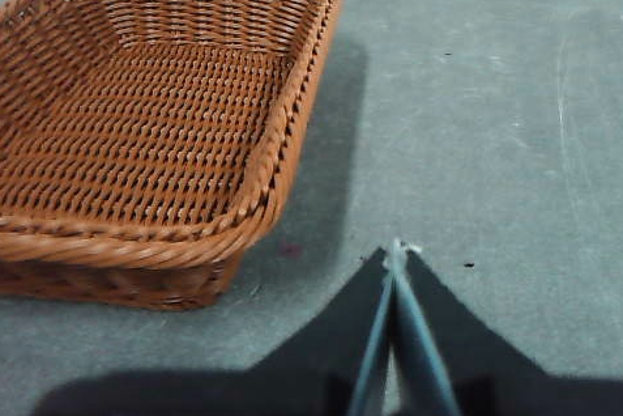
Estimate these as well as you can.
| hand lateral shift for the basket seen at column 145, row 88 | left 16.8 cm |
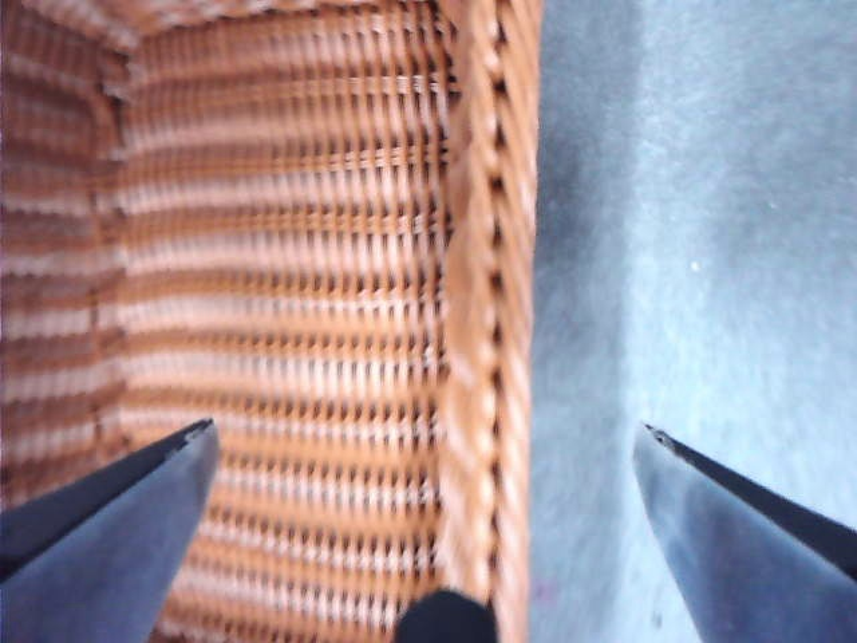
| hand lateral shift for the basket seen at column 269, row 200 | left 5.9 cm |
